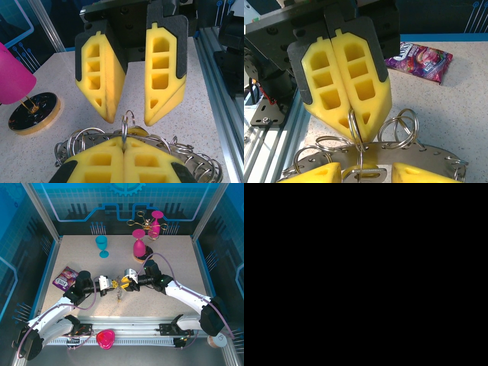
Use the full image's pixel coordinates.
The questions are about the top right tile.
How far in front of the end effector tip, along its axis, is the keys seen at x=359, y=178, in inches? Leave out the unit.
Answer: 0.3
